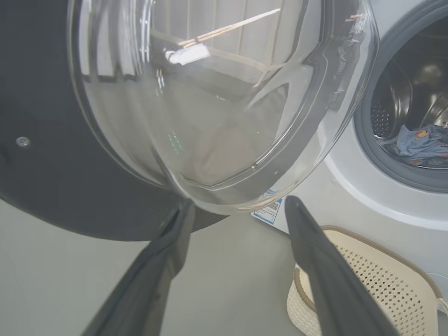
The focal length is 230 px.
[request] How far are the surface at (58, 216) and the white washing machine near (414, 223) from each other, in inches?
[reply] I'd say 22.7 in.
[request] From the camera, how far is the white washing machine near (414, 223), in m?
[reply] Looks like 0.432 m.
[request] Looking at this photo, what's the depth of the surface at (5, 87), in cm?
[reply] Roughly 11.6 cm.
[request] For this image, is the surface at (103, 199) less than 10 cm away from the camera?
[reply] no
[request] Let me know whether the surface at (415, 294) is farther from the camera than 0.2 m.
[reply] yes
